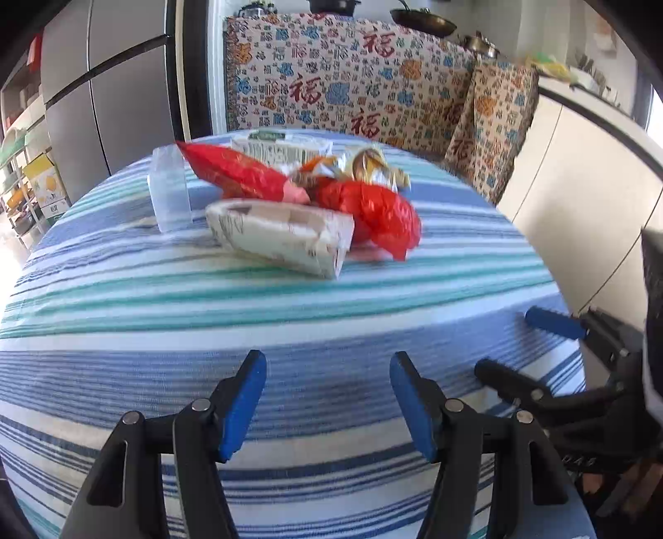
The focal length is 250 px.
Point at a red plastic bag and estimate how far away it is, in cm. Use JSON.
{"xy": [385, 217], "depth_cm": 16.6}
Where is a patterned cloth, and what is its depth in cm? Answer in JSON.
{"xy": [120, 317], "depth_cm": 13.3}
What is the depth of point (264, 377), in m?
0.109
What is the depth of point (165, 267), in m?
0.165
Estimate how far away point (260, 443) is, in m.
0.101
